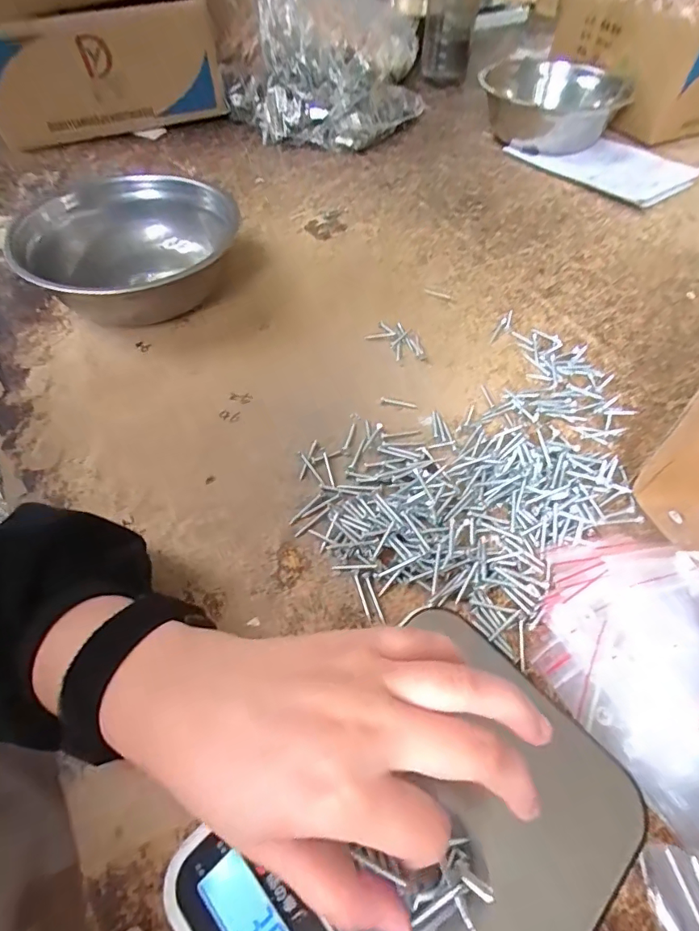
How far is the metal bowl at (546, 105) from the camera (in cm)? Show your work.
Edges: (478, 79), (632, 98)
True size: about 22.3 cm
Apparent size = sqrt((632 - 478)^2 + (98 - 79)^2) = 155 px
Focal length: about 470 px
Depth = focal length * true size / apparent size = 470 * 22.3 / 155 = 67.6 cm
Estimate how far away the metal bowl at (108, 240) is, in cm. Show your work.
Edges: (4, 240), (234, 240)
True size: about 22.2 cm
Apparent size = 234 - 4 = 230 px
Depth = focal length * true size / apparent size = 470 * 22.2 / 230 = 45.4 cm
